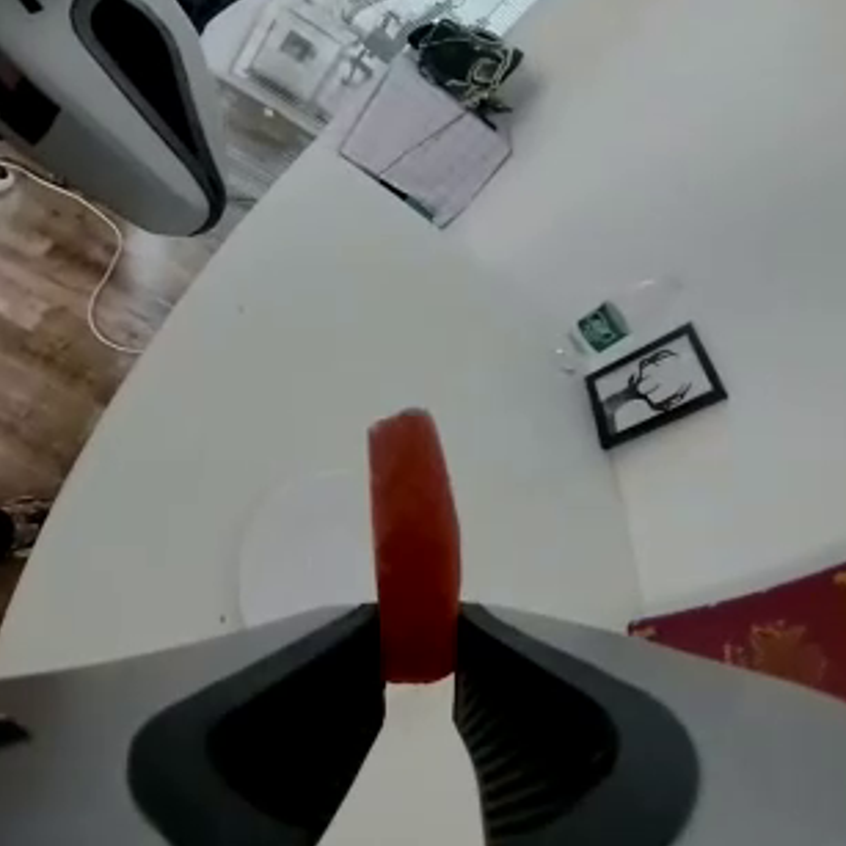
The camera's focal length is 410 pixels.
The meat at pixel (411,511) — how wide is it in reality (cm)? 2.0
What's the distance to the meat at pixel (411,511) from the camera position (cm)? 10.0
